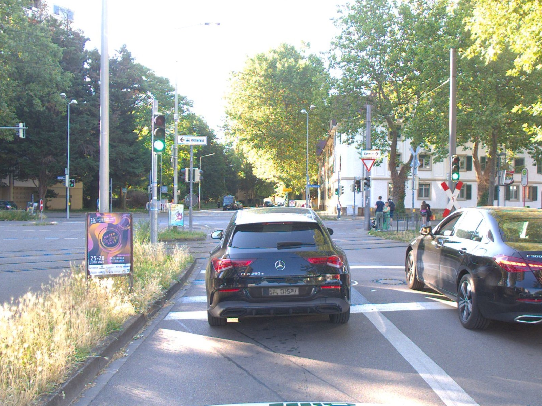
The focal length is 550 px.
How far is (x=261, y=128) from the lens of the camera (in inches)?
2454

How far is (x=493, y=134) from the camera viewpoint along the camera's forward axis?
119 feet

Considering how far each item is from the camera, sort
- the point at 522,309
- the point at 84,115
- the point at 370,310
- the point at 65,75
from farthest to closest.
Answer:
the point at 84,115 > the point at 65,75 > the point at 370,310 > the point at 522,309

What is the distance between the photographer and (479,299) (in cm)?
630

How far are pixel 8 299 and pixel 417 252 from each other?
6.75 meters

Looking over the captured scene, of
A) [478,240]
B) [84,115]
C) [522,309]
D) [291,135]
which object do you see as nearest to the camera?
[522,309]

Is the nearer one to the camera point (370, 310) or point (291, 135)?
point (370, 310)

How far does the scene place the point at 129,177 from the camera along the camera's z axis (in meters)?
59.0

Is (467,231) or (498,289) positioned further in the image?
(467,231)

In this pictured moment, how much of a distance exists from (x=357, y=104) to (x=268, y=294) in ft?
132

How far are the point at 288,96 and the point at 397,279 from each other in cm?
5353

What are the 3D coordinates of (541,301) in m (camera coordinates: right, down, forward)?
(2.76, 0.96, 5.53)

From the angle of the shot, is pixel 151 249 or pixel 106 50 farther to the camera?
pixel 151 249

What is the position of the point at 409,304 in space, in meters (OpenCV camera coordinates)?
(2.03, 1.43, 8.02)

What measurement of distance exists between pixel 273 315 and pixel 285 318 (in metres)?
0.15

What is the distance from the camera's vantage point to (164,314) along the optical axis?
7.81 m

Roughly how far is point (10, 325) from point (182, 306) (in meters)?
3.52

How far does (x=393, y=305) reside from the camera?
26.2ft

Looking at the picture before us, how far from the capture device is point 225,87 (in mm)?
66331

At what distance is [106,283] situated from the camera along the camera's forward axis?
7312 millimetres

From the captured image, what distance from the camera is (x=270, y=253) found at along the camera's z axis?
602cm

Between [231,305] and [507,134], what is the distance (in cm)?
3711

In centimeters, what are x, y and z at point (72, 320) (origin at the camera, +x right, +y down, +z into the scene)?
(-183, 103, 509)
